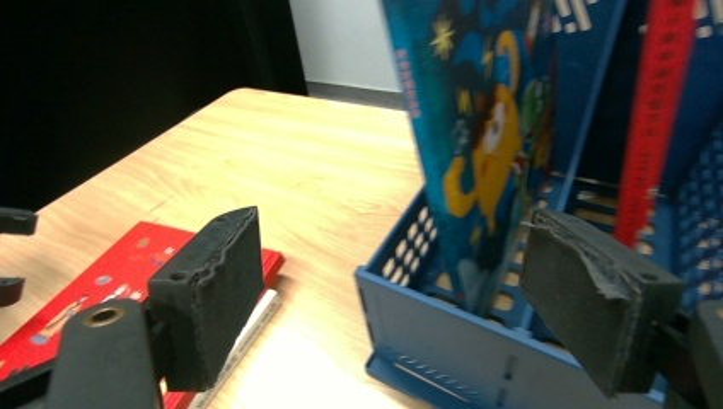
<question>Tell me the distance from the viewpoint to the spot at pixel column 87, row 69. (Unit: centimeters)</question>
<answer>125.9</answer>
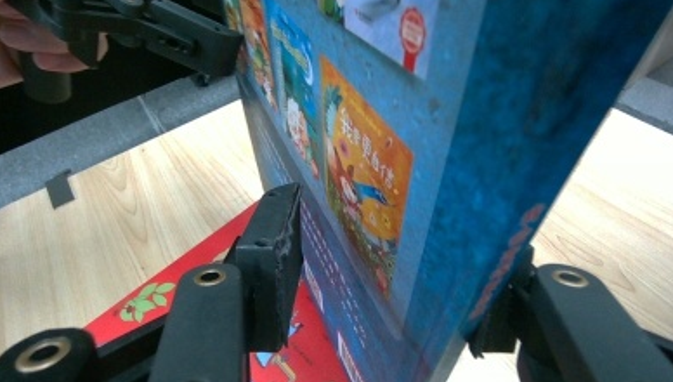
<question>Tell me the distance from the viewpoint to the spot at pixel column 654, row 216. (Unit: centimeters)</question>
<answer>31.3</answer>
